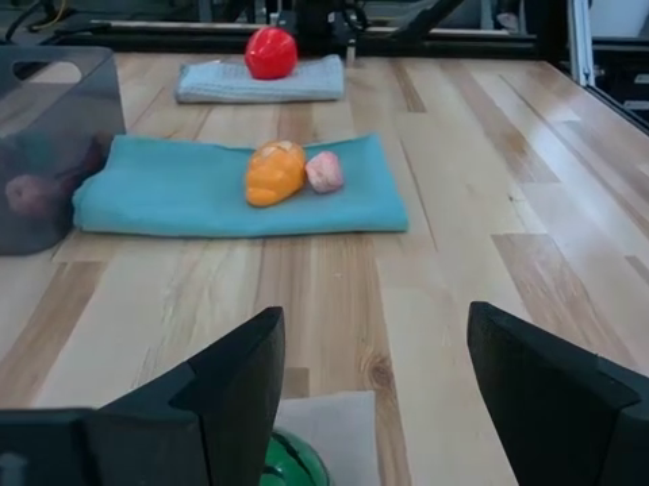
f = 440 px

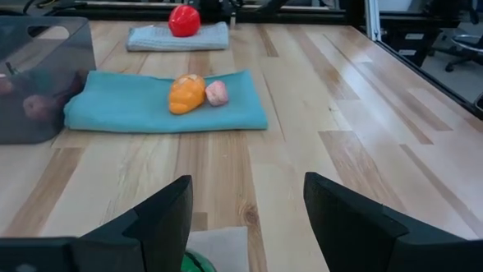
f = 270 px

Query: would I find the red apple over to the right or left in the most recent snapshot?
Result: Left.
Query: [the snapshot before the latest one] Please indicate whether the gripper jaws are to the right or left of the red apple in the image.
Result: Right.
